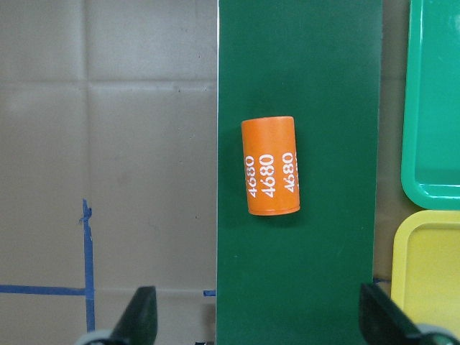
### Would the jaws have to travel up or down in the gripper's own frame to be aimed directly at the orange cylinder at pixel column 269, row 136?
up

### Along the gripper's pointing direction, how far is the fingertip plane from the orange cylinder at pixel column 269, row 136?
12.2 cm

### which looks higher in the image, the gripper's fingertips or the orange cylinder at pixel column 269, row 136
the orange cylinder at pixel column 269, row 136

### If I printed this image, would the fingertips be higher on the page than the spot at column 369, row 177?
no

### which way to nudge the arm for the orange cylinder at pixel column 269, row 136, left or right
right

